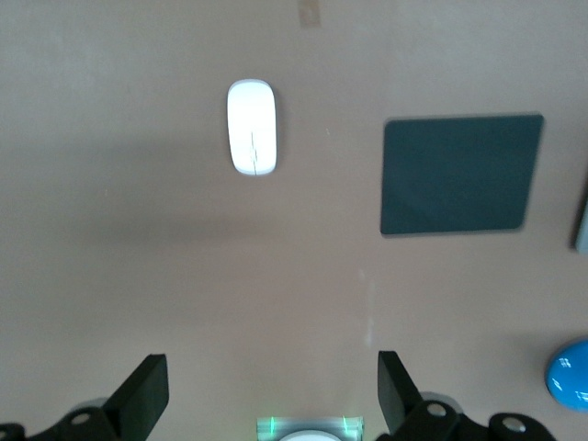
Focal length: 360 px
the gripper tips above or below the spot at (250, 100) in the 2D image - Below
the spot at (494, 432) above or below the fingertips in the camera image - Below
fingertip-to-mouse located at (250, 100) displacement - Left 4.6 centimetres, up 18.8 centimetres and forward 28.3 centimetres
